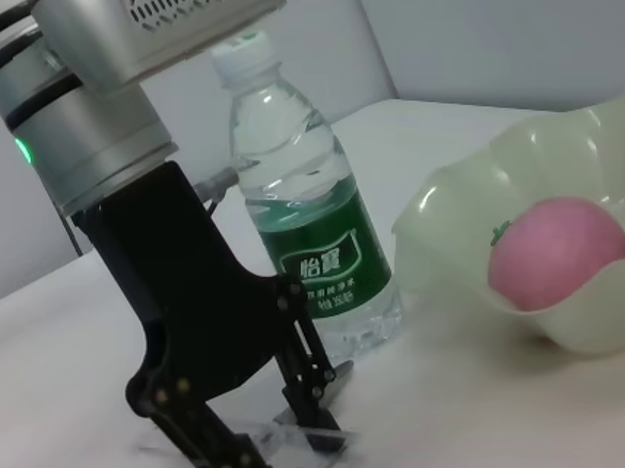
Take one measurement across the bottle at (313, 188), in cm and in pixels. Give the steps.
Actual size ≈ 5.8 cm
Endpoints: (251, 216), (351, 172)
Size in the image = √((351 − 251)² + (216 − 172)²) = 109 px
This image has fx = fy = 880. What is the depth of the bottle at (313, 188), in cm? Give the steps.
Depth = focal length × actual size / size in the image = 880 × 5.8 / 109 = 46.8 cm
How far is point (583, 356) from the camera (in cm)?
40.0
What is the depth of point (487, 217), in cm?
50.3
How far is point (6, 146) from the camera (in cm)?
83.2
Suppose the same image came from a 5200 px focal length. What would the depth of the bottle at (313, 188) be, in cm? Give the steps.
Depth = focal length × actual size / size in the image = 5200 × 5.8 / 109 = 276.7 cm
